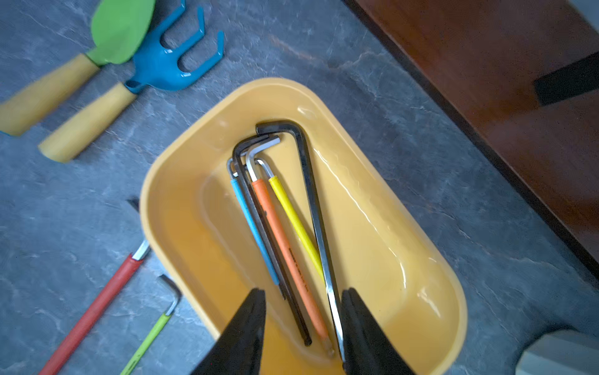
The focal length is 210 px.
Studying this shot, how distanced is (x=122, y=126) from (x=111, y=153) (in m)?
0.029

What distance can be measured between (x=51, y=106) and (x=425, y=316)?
1.318 ft

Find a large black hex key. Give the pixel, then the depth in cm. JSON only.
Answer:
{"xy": [313, 207], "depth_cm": 20.7}

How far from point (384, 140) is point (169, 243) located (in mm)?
218

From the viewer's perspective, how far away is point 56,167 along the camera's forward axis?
0.230 metres

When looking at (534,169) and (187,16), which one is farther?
(187,16)

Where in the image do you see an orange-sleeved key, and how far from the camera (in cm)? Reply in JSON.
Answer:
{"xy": [275, 224], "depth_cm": 20.5}

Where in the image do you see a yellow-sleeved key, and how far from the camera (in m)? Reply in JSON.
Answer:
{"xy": [294, 220], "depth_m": 0.211}

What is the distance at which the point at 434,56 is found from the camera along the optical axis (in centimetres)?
20.8

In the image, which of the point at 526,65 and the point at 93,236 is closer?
the point at 526,65

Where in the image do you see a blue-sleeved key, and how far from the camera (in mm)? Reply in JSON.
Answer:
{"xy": [252, 227], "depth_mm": 210}

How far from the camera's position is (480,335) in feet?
0.697

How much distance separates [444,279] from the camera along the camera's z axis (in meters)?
0.156

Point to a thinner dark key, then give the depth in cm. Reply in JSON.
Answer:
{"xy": [301, 323], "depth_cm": 20.6}

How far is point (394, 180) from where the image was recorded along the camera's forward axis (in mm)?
221

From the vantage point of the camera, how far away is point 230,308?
0.173 meters

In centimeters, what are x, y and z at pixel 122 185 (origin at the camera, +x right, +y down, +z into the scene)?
(-19.2, 0.2, 22.7)

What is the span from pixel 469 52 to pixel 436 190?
130 millimetres

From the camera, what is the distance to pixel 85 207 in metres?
0.227

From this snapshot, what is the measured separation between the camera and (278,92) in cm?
16.4

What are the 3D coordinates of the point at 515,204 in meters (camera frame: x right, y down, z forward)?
(0.221, 0.021, 0.216)
